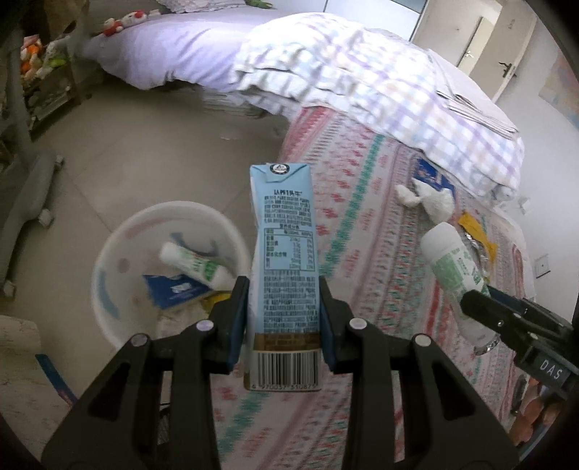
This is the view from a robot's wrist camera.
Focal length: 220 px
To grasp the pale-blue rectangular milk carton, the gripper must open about 30mm.
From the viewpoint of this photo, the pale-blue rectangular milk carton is 82mm away.
